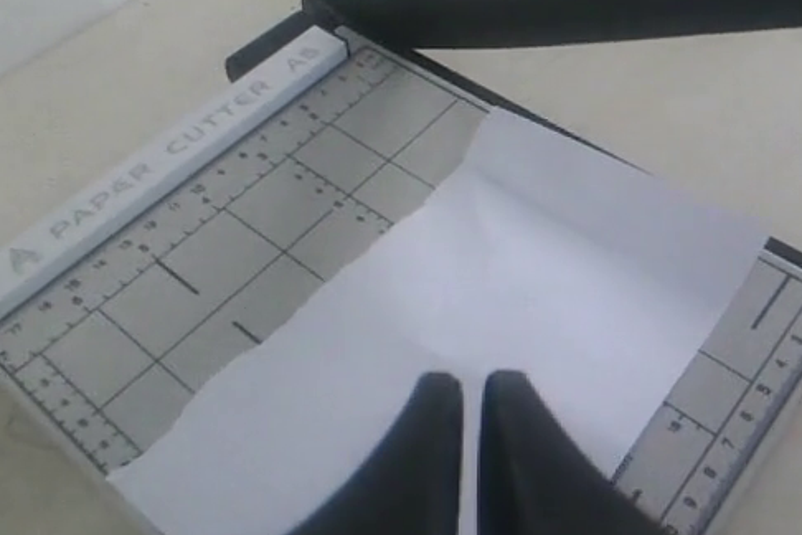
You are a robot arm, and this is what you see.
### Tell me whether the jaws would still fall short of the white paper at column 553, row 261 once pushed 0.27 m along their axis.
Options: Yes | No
No

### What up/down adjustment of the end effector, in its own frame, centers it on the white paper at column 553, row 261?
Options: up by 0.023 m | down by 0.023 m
down by 0.023 m

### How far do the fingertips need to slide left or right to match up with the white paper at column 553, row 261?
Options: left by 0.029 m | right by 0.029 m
right by 0.029 m

